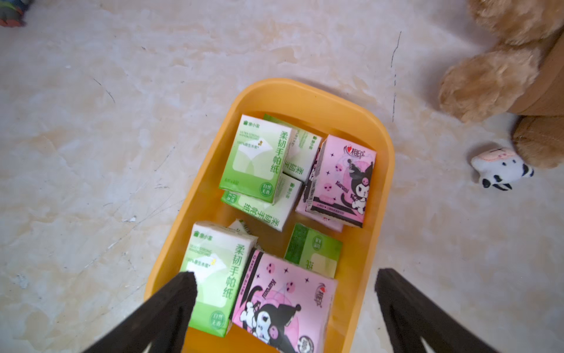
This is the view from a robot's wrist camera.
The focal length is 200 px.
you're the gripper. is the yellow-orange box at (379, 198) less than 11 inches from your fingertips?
Yep

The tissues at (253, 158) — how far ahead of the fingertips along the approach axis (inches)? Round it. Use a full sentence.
Only counting the approach direction, the tissues at (253, 158) is forward of the fingertip plane by 5 inches.

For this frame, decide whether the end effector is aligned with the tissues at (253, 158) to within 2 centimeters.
Nope

